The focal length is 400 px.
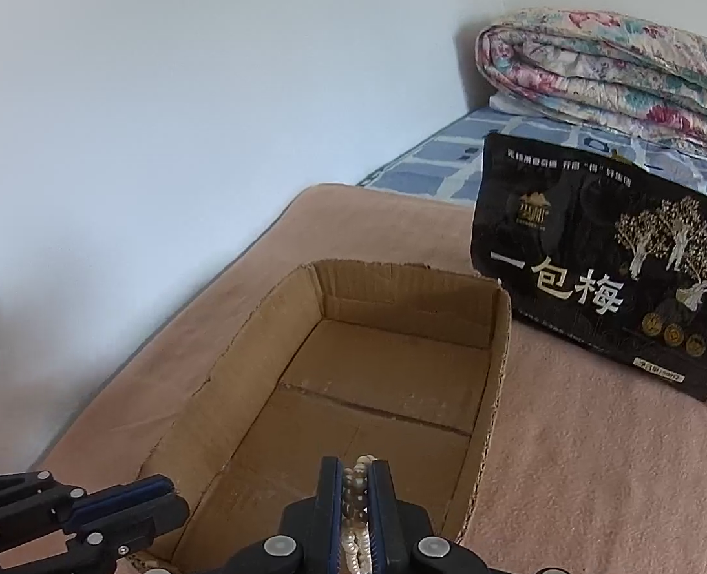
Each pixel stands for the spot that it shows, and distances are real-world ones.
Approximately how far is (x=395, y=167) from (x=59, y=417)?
0.624 meters

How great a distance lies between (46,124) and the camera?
26.0 centimetres

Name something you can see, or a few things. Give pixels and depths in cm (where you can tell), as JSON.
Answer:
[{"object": "open cardboard box", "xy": [492, 368]}, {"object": "black snack bag", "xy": [616, 278], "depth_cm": 24.8}, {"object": "white pearl necklace", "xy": [353, 551]}]

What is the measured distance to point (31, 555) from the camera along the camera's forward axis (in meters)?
0.199

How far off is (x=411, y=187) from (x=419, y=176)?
0.167 ft

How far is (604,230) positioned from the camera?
9.63 inches

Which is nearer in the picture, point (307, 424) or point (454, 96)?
point (307, 424)

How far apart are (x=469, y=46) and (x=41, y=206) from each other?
3.430 feet

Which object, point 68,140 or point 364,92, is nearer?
point 68,140

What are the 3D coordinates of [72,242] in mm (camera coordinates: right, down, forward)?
(-267, -57, 314)

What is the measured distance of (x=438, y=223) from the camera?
45.9cm

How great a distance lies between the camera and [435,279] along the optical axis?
29.2cm

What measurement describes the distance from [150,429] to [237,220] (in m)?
0.280

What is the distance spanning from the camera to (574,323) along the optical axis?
10.92 inches

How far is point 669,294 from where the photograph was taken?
0.722 feet

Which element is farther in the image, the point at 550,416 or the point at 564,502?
the point at 550,416

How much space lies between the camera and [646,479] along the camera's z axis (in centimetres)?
18.6

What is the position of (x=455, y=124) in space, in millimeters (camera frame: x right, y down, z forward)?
(238, -395, 875)
